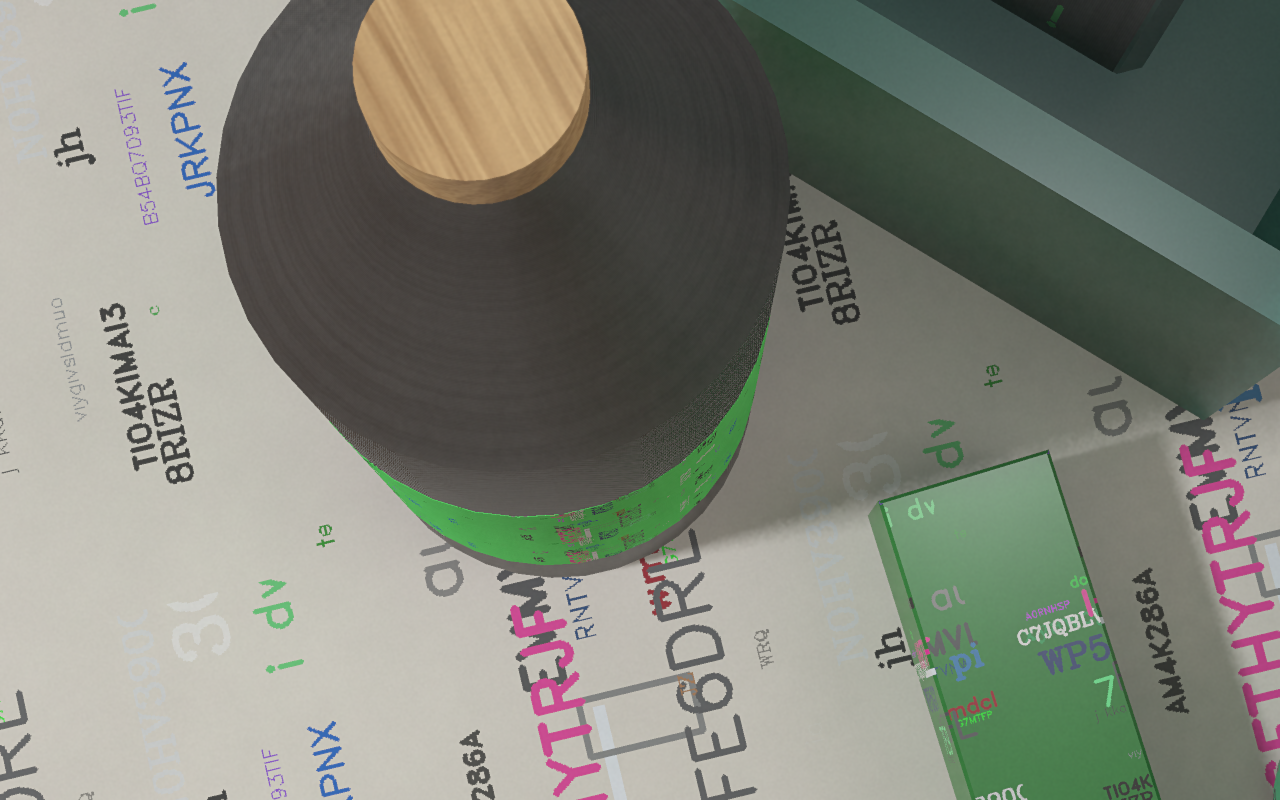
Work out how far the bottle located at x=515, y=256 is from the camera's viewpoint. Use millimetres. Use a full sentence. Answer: Relative to the camera, the bottle located at x=515, y=256 sits at a depth of 426 mm.
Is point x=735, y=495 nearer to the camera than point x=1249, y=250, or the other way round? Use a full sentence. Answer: Looking at point x=1249, y=250 and point x=735, y=495, what sits nearer the lens is point x=1249, y=250.
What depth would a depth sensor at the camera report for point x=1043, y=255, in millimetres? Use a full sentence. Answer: The camera depth at point x=1043, y=255 is 642 mm.
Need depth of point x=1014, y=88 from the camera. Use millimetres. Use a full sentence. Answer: Point x=1014, y=88 sits 709 mm from the camera.
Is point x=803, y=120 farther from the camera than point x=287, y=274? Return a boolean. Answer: true
